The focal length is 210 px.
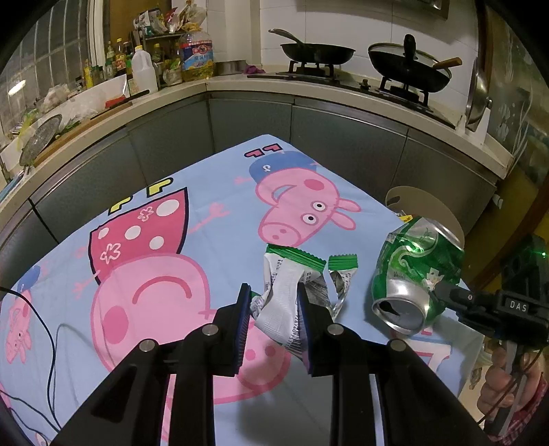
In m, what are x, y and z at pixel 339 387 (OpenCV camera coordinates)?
(0.020, 0.045, 0.048)

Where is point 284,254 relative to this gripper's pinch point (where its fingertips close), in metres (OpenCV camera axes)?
(0.009, -0.023, 0.002)

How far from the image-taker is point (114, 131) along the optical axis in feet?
1.45

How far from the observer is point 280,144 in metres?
0.42

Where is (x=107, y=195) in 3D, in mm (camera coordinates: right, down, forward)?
(-522, -129, 511)

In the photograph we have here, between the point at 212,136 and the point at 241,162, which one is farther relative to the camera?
the point at 212,136

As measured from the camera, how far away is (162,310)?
0.20 metres

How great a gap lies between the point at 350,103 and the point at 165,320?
653 mm

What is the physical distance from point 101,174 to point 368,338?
740mm

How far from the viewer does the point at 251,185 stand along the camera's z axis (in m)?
0.34

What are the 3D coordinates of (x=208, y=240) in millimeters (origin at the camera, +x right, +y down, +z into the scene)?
(-81, 7, 266)

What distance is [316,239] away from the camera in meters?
0.27

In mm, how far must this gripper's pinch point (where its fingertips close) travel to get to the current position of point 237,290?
103

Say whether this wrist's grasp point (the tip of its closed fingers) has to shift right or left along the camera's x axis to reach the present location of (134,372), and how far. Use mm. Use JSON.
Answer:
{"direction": "left", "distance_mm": 47}

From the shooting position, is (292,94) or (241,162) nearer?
(241,162)

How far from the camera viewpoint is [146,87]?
595 mm

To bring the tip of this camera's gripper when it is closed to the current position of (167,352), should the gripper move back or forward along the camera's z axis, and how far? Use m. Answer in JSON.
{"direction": "back", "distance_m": 0.065}

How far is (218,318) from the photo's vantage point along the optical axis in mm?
85

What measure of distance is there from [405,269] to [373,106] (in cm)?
52.9

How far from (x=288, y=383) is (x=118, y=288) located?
9.08 inches

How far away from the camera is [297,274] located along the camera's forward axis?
0.12m

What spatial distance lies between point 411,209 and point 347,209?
26.6 cm

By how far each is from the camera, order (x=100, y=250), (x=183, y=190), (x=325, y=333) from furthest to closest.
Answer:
(x=183, y=190) > (x=100, y=250) > (x=325, y=333)

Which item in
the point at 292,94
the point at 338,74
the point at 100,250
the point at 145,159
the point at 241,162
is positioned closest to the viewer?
the point at 100,250

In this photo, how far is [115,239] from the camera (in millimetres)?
263

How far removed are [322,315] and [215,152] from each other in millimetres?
964

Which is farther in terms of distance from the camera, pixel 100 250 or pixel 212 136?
pixel 212 136
